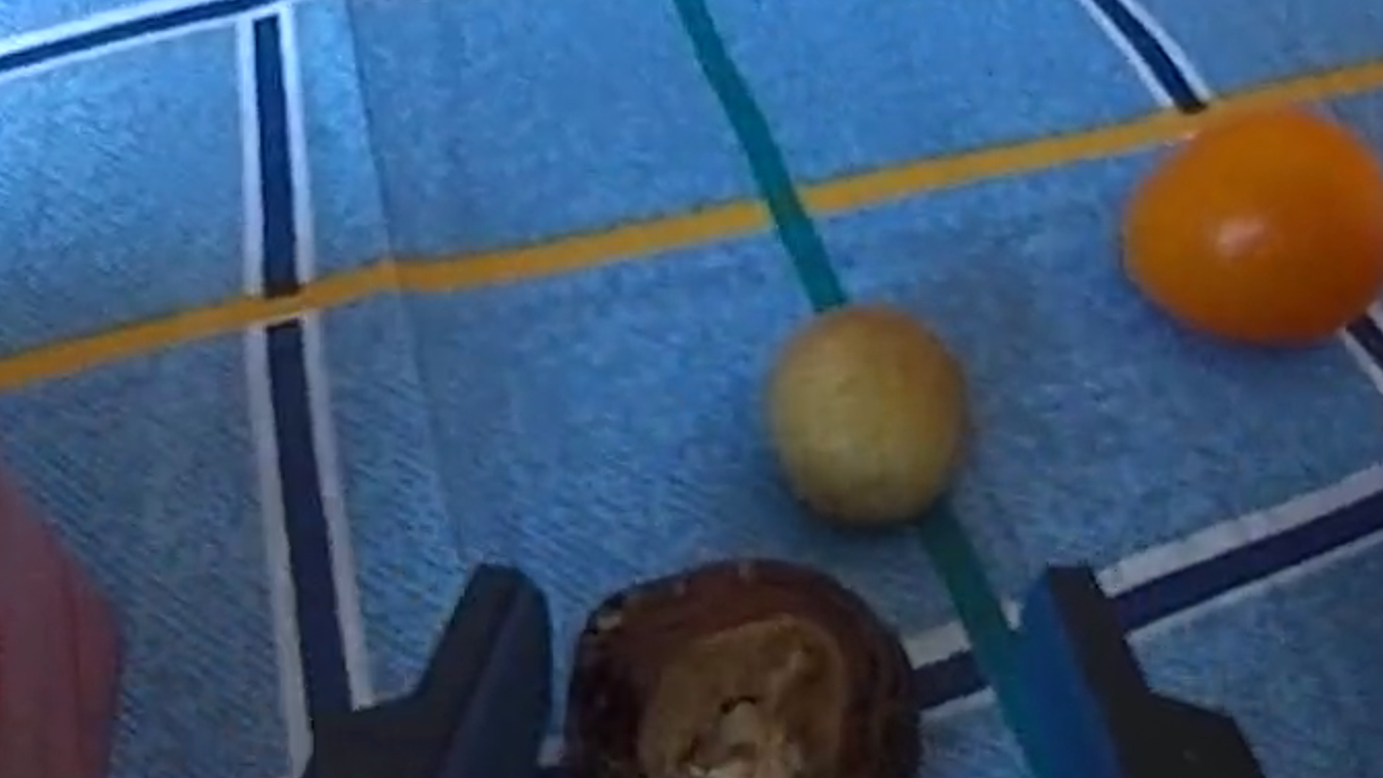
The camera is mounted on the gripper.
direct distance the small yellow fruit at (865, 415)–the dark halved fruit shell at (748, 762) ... 4.8 centimeters
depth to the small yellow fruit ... 14.8 centimeters
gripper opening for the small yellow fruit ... 2.5 centimeters
